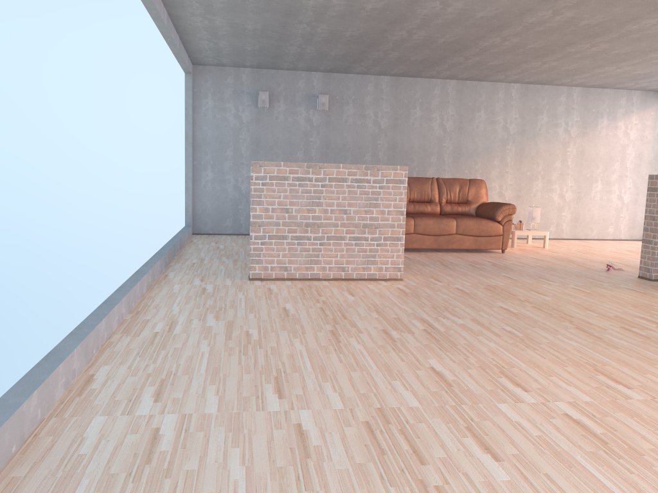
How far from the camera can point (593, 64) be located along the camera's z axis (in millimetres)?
7351

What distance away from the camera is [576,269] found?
249 inches

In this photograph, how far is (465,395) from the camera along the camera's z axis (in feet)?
8.38

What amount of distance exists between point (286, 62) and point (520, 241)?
4503 mm

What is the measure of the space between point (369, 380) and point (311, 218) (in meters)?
2.58

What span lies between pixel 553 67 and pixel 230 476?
7.40 metres

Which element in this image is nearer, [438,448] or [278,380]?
[438,448]

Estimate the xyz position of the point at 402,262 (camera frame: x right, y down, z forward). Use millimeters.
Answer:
(681, 146, 5274)

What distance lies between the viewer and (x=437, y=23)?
18.4 feet

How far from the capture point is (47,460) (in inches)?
73.9

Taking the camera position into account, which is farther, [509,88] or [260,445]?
[509,88]

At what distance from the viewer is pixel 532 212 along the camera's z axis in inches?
326

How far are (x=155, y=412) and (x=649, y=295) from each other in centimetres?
440

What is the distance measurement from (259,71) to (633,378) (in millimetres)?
6909

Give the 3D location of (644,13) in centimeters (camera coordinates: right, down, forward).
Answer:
(281, -208, 509)

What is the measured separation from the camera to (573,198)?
9377mm

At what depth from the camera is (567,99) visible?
360 inches

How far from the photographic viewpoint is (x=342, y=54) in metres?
7.23

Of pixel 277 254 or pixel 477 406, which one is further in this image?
pixel 277 254

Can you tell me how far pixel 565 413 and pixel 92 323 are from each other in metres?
2.36

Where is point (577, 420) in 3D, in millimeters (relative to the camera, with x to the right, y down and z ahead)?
(1009, 709, 2315)

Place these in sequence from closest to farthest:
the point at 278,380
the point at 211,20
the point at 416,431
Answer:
the point at 416,431, the point at 278,380, the point at 211,20

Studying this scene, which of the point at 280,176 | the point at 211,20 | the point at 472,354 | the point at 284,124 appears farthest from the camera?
the point at 284,124
